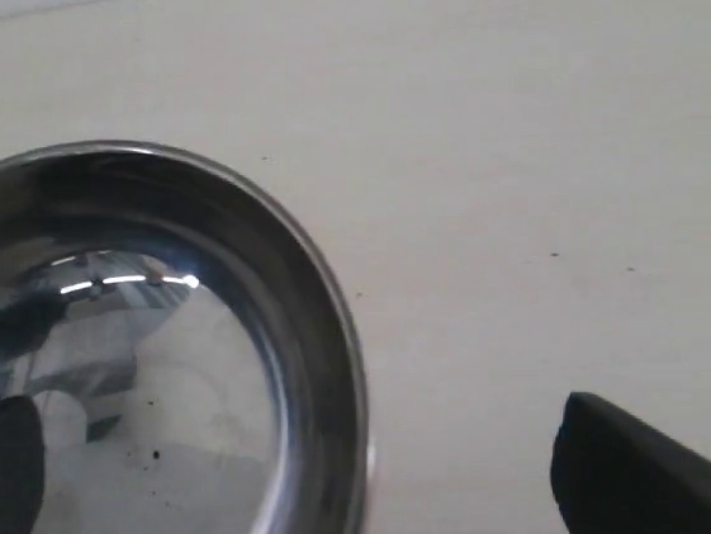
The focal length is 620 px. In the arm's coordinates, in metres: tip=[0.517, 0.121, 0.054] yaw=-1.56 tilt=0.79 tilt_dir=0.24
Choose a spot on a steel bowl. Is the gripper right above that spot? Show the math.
Steel bowl: at (123, 289)
Going straight down, the gripper lands at: (338, 468)
Gap right in the picture ≈ -0.071 m
Gap up in the picture ≈ 0.058 m
Picture right, in the arm's axes = (cos(yaw), sin(yaw)) = (cos(-1.56), sin(-1.56)) = (0.011, -1.000)
Picture up, in the arm's axes = (-sin(yaw), cos(yaw)) = (1.000, 0.011)
Move = gap right * picture right + gap up * picture up = -0.071 * (0.011, -1.000) + 0.058 * (1.000, 0.011) = (0.057, 0.072) m
Goal = tip + move = (0.517, 0.121) + (0.057, 0.072) = (0.574, 0.193) m
Length of the move = sqrt(0.057^2 + 0.072^2) = 0.092 m
Lined up (within 0.02 m)? 0.092 >= 0.02, so no
